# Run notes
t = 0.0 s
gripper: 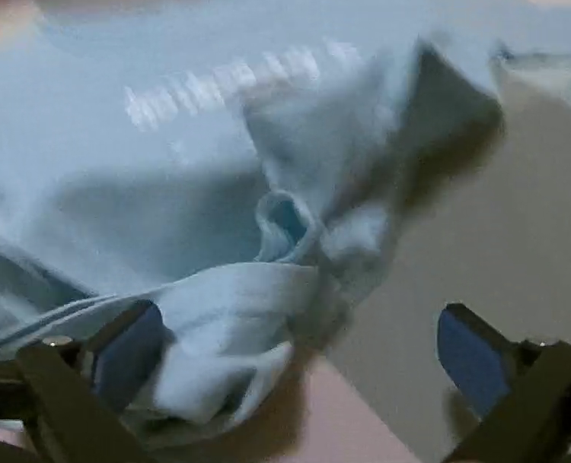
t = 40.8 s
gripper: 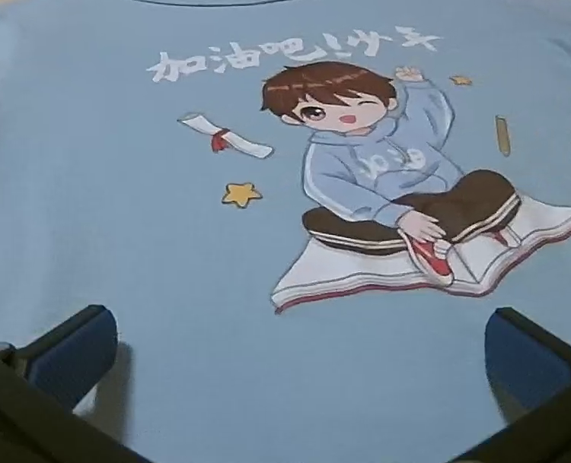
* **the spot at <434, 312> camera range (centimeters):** 16.9
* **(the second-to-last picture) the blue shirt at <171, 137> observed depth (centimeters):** 31.6
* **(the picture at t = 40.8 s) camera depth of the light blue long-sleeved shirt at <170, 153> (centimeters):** 22.4
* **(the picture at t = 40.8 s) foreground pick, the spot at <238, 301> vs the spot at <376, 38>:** spot at <238, 301>
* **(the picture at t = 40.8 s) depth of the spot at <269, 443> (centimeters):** 13.7
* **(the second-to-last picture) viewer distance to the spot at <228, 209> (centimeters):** 21.0
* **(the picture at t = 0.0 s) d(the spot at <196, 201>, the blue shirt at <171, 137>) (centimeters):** 12.2
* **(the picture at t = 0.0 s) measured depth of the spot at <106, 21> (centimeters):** 45.6
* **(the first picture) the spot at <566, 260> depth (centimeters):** 24.9
